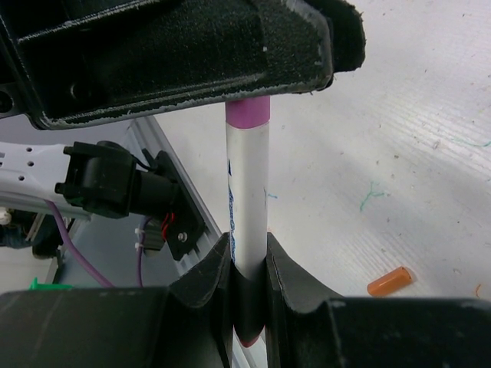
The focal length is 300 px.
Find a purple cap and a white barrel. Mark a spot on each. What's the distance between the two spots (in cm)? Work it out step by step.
Purple cap: at (247, 113), depth ≈ 7.8 cm
White barrel: at (247, 192), depth ≈ 8.8 cm
Difference in the image plane ≈ 2.1 cm
Depth difference = 8.8 - 7.8 = 1.0 cm
Straight-line distance = √(difference in the image plane² + depth difference²) = √(2.1² + 1.0²) = 2.3 cm
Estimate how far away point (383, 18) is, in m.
0.282
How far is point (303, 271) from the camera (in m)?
0.092
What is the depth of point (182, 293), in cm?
7.4
